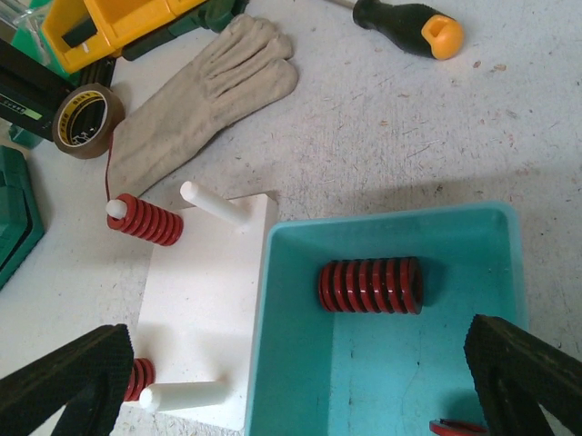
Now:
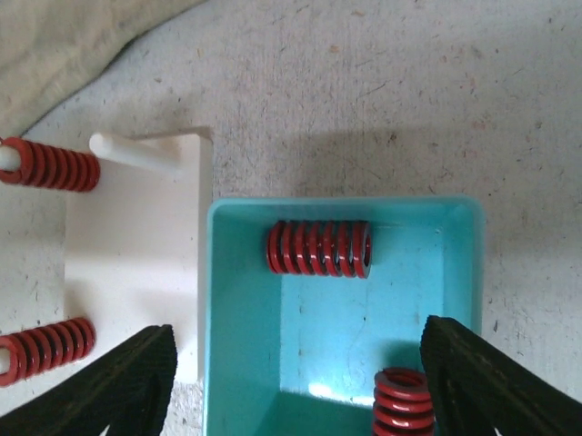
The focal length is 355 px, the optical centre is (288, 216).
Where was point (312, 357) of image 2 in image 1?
[363, 408]
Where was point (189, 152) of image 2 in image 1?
[257, 208]
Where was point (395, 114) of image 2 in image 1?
[440, 169]
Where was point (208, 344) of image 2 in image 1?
[257, 354]
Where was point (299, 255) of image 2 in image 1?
[350, 290]
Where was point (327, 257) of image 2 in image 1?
[377, 291]
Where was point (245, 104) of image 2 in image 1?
[308, 170]
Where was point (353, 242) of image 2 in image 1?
[401, 275]
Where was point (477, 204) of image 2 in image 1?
[508, 207]
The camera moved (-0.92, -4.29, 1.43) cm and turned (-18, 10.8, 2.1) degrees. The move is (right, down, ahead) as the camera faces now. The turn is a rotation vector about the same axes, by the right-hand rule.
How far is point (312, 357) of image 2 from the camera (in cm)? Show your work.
Same point in image 1: (363, 408)
Lens distortion: small
Corrected for the turn = (363, 408) rotated by (18, -10.8, -2.1) degrees = (295, 277)
Shift in y = 277 - 357 = -80 px
Pixels from centre = 277 - 216 = 61 px
Depth = (focal length * move down - pixels from centre * move ahead) / shift = (355 * (-4.29) - 61 * 1.43) / (-80) = (-1522.95 - 87.23) / (-80) = -1610.18 / (-80) = 20.1 cm
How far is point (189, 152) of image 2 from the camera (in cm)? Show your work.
Same point in image 1: (257, 208)
Lens distortion: small
Corrected for the turn = (257, 208) rotated by (18, -10.8, -2.1) degrees = (181, 92)
Shift in y = 92 - 152 = -60 px
Pixels from centre = 92 - 216 = -124 px
Depth = (focal length * move down - pixels from centre * move ahead) / shift = (355 * (-4.29) - (-124) * 1.43) / (-60) = (-1522.95 - (-177.32)) / (-60) = -1345.63 / (-60) = 22.4 cm
